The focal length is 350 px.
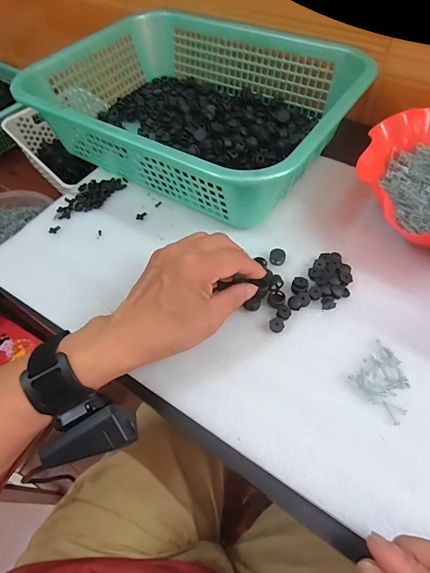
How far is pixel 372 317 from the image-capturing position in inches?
13.57

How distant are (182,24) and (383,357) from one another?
22.09 inches

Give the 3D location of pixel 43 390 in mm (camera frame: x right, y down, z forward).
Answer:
(-123, 75, 256)

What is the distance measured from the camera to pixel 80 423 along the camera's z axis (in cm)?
26.7

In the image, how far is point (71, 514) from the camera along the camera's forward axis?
1.255ft

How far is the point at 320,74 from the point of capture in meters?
0.485

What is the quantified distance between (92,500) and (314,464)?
0.828 ft

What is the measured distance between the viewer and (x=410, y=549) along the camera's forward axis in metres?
0.215

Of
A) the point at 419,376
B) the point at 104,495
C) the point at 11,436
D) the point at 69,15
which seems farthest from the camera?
the point at 69,15

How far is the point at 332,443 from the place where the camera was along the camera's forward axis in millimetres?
287

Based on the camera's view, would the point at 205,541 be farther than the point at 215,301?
Yes

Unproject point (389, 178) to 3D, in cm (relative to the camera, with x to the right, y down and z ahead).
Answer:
(19.9, -12.3, 40.1)

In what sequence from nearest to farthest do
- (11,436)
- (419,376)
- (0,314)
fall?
(11,436) < (419,376) < (0,314)

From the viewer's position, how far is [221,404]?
12.24 inches

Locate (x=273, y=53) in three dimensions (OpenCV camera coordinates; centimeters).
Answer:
(8.3, -33.3, 50.4)

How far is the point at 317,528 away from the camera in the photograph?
26.5cm

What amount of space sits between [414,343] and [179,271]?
0.752 ft

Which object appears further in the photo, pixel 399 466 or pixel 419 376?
pixel 419 376

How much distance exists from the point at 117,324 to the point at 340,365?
199mm

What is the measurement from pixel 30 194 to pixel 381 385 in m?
0.786

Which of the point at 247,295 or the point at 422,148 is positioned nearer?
the point at 247,295

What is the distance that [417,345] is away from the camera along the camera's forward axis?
12.78 inches

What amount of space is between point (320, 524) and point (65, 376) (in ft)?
0.718
